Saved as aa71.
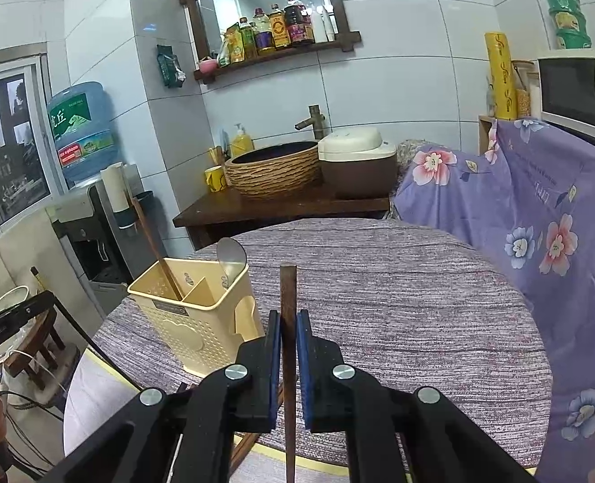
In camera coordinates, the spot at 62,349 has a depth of 0.54 m.
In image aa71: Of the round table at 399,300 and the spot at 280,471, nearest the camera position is the spot at 280,471.
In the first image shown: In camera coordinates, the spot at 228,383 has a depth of 0.07 m.
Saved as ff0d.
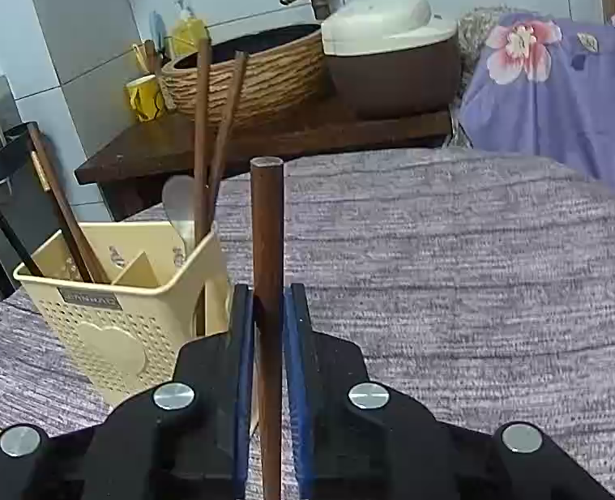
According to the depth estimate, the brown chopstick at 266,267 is 0.12 m from the camera.
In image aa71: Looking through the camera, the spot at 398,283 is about 0.43 m away.
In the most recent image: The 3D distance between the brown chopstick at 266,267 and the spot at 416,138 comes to 0.78 m.
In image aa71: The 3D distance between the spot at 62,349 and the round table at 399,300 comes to 0.88 m.
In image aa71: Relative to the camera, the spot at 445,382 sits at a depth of 0.25 m.
